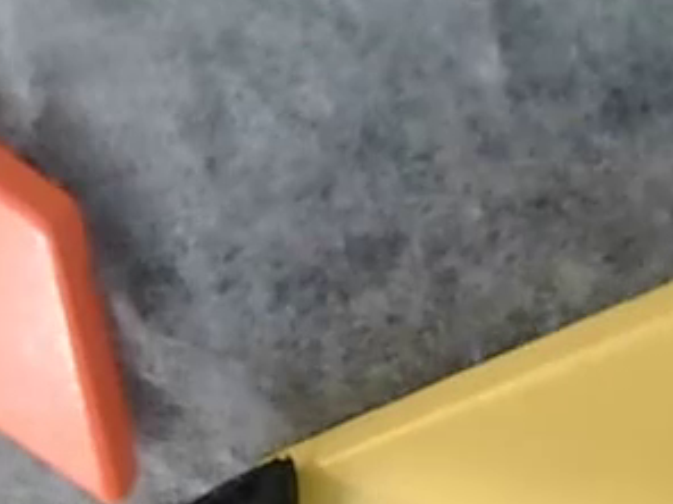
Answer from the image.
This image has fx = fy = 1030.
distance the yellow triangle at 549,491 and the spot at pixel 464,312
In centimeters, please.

2

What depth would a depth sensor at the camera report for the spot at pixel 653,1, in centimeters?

11

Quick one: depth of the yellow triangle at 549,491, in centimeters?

12

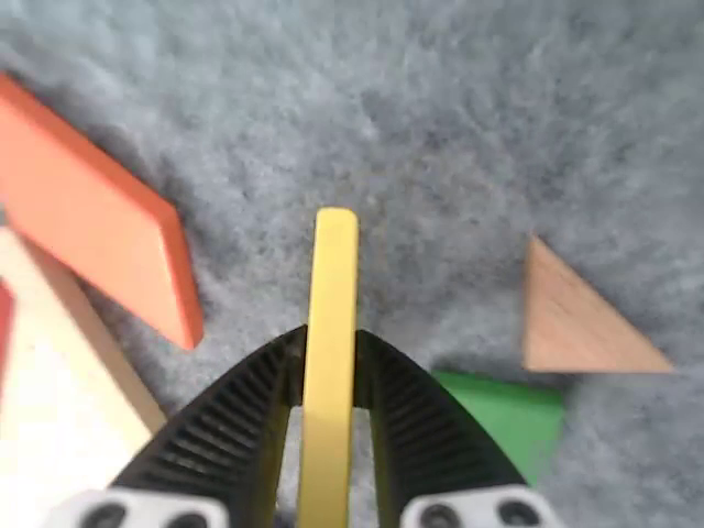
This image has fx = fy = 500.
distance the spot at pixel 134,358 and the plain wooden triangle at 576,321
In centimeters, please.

12

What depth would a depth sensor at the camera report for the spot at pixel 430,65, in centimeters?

11

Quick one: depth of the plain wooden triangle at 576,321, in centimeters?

13

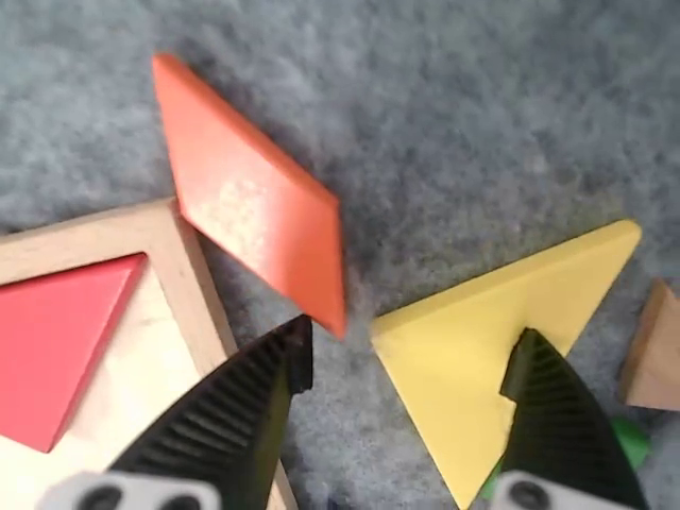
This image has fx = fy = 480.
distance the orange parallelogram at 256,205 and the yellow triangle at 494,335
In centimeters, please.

7

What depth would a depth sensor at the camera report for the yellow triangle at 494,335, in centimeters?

12

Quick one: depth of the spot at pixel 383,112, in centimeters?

11

